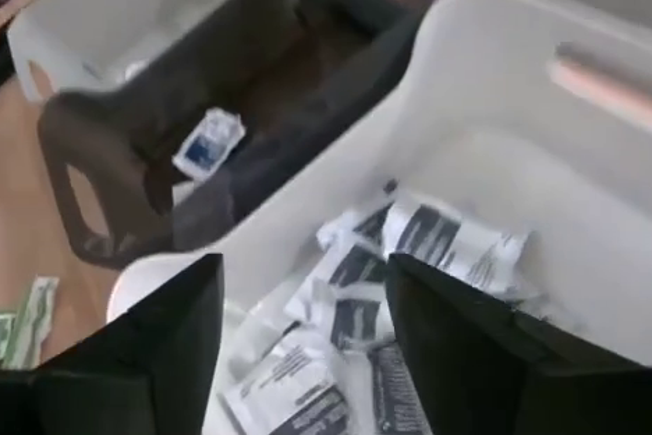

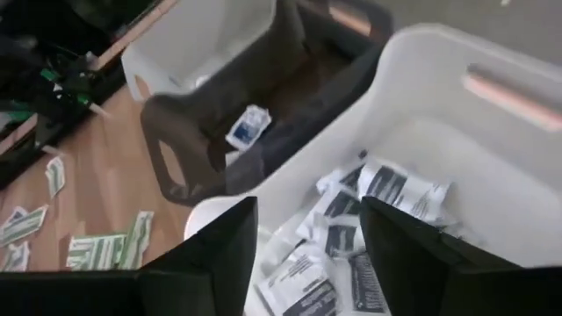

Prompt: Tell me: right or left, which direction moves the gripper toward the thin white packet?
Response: right

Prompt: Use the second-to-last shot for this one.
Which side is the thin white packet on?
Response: right

